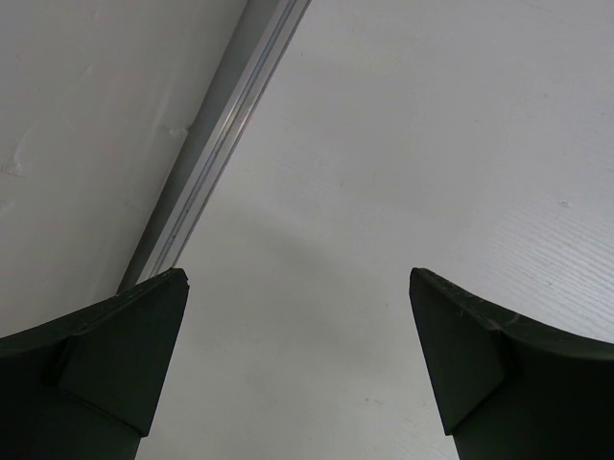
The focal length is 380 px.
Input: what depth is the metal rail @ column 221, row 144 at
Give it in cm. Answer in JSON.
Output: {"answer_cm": 37.1}
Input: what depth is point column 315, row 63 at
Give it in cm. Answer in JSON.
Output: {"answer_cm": 31.6}
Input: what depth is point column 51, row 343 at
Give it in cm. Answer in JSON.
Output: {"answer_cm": 7.7}
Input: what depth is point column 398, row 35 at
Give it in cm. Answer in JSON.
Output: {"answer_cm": 29.6}
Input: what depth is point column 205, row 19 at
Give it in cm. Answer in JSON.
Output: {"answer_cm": 36.7}
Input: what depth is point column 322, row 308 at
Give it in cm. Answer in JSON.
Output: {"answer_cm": 29.3}
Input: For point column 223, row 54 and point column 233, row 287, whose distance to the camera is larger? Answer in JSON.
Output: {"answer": "point column 223, row 54"}
